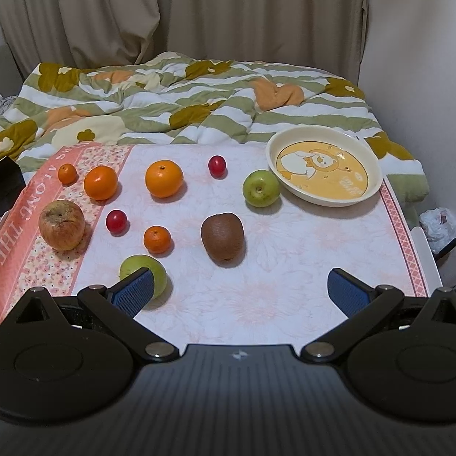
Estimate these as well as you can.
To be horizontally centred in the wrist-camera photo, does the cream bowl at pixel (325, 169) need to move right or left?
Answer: Left.
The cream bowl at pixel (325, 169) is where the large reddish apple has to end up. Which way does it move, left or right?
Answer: Right.
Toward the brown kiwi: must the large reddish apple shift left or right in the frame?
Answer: Right.
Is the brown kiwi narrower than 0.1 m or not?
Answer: Yep.
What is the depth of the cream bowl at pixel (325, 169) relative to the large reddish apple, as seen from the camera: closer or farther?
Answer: Farther.
